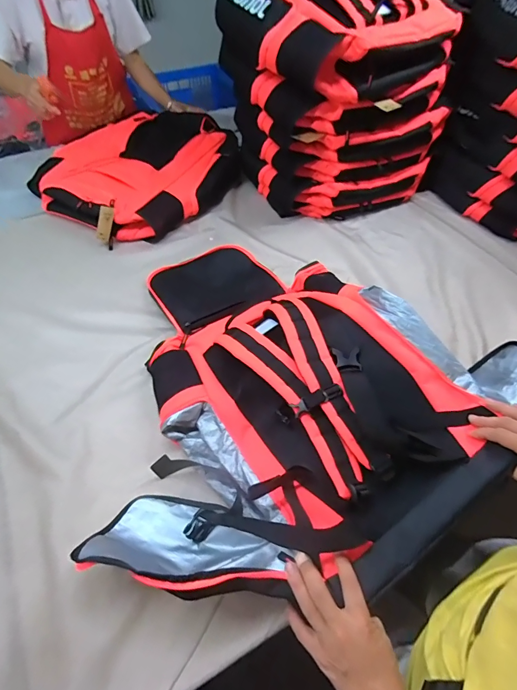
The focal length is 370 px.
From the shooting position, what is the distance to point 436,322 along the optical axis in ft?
2.820

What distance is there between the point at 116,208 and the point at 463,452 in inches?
37.71

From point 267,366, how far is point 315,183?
0.607 meters

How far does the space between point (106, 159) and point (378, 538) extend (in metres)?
1.212

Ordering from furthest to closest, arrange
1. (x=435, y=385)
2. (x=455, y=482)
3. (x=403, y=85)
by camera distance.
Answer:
1. (x=403, y=85)
2. (x=435, y=385)
3. (x=455, y=482)

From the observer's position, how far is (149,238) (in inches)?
39.81

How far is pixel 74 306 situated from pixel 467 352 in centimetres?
90.7

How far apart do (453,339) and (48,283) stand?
0.973 meters

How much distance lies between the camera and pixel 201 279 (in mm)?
911

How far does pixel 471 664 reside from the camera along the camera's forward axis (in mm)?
381

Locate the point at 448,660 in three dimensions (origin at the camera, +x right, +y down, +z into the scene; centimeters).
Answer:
(21.8, 36.1, 42.2)

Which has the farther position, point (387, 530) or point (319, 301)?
point (319, 301)

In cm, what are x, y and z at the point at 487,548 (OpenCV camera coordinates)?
(37.0, 32.8, 59.4)

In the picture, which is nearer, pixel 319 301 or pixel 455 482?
pixel 455 482

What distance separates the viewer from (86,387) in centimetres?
74.6

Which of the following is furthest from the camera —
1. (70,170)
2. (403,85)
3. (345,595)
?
(70,170)

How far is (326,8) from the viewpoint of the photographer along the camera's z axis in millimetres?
791

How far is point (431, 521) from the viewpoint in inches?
19.79

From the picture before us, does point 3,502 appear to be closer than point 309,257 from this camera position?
Yes

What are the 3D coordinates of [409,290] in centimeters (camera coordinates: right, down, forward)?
(37.8, -13.6, 92.0)

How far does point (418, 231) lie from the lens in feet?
3.378

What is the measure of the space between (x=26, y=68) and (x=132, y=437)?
1.208 m

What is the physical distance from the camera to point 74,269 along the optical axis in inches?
37.67
